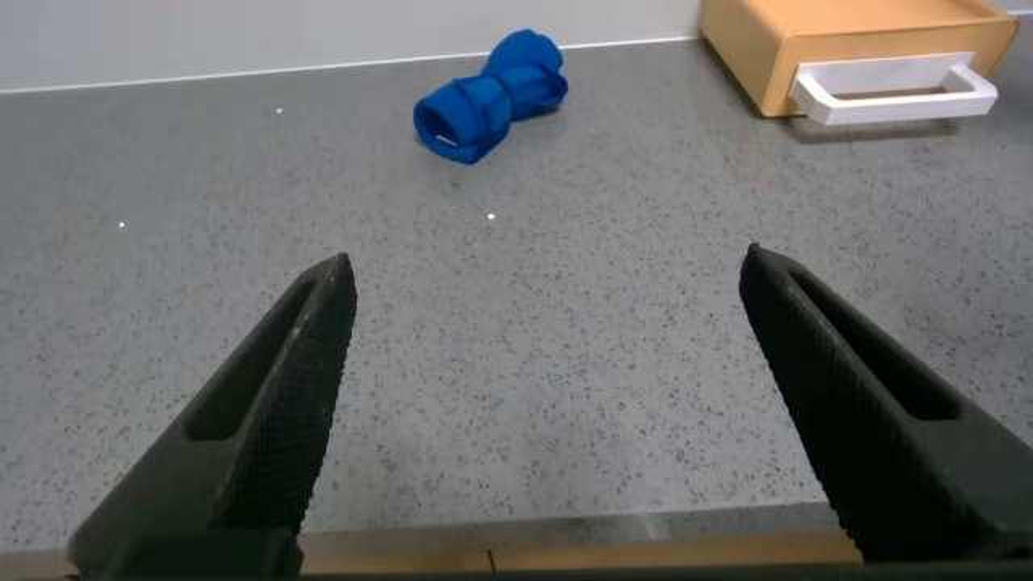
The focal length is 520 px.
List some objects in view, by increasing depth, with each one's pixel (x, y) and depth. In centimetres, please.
- blue rolled cloth: [462, 120]; 45.8 cm
- wooden box: [764, 44]; 47.0 cm

